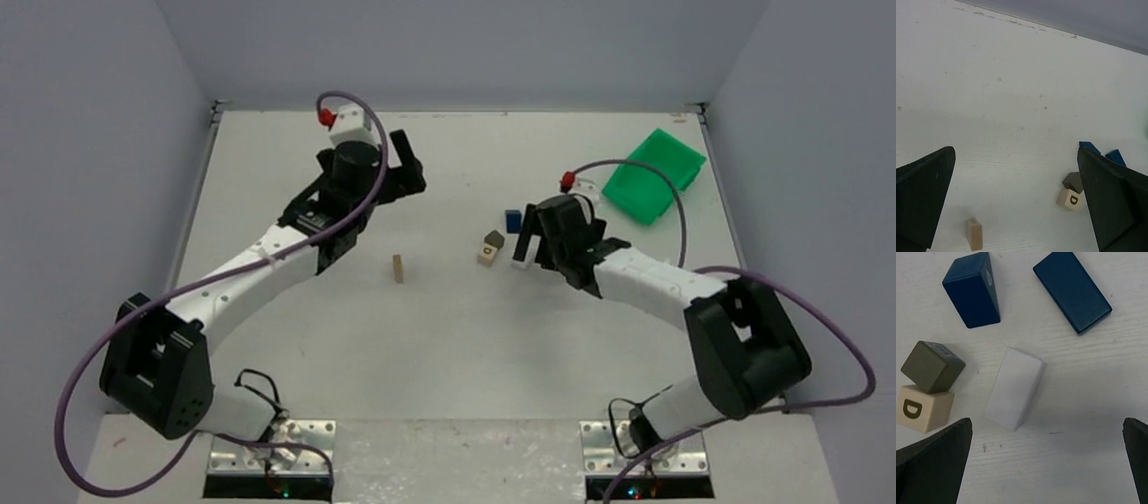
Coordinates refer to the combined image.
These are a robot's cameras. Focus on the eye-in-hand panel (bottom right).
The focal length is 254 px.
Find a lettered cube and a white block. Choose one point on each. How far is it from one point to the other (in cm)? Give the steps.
Lettered cube: at (924, 407), depth ≈ 18.6 cm
White block: at (1015, 387), depth ≈ 19.2 cm
Offset across the image ≈ 6.8 cm
Depth offset = 19.2 - 18.6 = 0.6 cm
Total distance = sqrt(offset across the image^2 + depth offset^2) = sqrt(6.8^2 + 0.6^2) = 6.8 cm
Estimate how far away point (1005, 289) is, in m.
0.20
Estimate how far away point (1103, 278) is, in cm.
18.6
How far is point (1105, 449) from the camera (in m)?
0.20
